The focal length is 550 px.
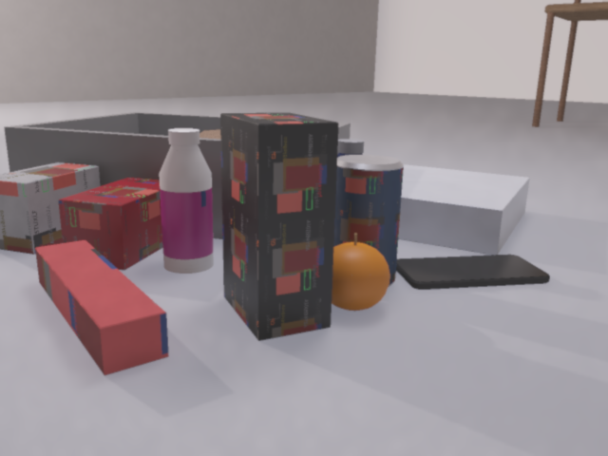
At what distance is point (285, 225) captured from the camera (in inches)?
15.99

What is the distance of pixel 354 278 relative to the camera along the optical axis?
0.451 metres

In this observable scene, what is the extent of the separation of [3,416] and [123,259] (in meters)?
0.246

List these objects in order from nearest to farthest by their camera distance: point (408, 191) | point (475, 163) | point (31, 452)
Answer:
point (31, 452) → point (408, 191) → point (475, 163)

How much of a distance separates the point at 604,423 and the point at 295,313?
0.716ft

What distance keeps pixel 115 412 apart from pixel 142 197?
0.964 feet

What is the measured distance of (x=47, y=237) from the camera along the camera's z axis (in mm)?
620

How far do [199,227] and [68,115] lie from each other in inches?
76.46

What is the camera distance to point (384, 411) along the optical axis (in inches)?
13.37

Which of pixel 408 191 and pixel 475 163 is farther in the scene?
pixel 475 163

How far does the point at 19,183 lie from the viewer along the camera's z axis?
1.913 ft

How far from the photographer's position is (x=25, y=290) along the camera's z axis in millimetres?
508

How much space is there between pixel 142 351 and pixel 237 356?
0.067 m

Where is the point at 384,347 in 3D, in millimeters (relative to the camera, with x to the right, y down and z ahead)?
(61, 91, 419)

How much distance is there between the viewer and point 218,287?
0.526 meters

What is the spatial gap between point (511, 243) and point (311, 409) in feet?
1.431

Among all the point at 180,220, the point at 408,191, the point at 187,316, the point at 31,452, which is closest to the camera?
the point at 31,452

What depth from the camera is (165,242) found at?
0.558 metres

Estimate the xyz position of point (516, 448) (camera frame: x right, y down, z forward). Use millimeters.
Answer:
(119, 124, 309)

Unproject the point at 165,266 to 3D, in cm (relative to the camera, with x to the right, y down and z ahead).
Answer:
(-14.2, 4.0, 56.7)

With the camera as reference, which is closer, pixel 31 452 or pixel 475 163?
pixel 31 452

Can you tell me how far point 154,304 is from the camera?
398 mm

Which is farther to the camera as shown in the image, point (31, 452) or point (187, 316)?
point (187, 316)
